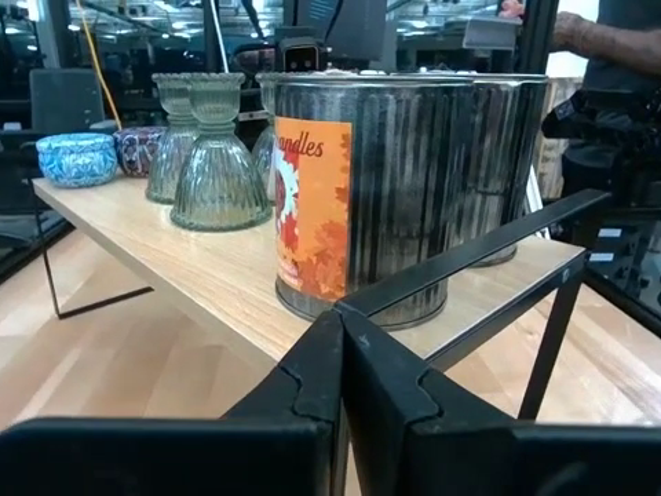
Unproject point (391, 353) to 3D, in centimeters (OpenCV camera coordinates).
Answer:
(1.1, 1.9, 8.2)

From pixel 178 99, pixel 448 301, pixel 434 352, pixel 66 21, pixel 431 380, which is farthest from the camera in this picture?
pixel 66 21

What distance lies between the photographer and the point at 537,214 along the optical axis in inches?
8.00

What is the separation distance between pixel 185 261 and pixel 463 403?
0.19 m

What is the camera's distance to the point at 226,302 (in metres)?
0.19

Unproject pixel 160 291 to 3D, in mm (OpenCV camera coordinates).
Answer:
(-85, 22, 216)

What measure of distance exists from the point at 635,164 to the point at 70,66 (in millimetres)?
3869

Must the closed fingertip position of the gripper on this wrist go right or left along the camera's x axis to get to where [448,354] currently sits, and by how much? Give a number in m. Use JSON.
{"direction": "right", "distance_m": 0.040}

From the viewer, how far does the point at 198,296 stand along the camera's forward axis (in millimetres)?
193

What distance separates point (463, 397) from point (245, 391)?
12.38 inches

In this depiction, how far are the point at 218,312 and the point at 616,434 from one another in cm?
16.1

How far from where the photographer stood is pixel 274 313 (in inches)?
7.17

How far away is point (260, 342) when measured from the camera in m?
0.16

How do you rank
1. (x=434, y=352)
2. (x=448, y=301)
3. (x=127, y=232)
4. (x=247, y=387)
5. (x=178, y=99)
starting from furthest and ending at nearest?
(x=247, y=387)
(x=178, y=99)
(x=127, y=232)
(x=448, y=301)
(x=434, y=352)

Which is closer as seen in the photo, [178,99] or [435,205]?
[435,205]

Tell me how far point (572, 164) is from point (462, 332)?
41.24 inches

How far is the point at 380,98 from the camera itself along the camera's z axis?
0.14m

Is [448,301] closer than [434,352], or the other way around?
[434,352]

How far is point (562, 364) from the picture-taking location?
40.4 centimetres

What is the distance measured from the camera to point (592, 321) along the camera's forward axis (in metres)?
0.48

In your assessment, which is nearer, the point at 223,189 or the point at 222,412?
the point at 223,189

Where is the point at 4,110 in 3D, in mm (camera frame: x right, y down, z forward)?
(-2579, -1087, 3316)

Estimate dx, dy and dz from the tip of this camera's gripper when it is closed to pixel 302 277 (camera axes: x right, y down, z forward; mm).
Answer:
(-13, -9, 62)

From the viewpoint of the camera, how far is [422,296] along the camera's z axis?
0.562 ft

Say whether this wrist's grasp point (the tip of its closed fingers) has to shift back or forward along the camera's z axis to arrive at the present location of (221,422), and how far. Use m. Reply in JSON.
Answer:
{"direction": "back", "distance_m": 0.075}

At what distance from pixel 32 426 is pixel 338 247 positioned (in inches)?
5.10

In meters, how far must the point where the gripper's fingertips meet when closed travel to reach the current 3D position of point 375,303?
0.02
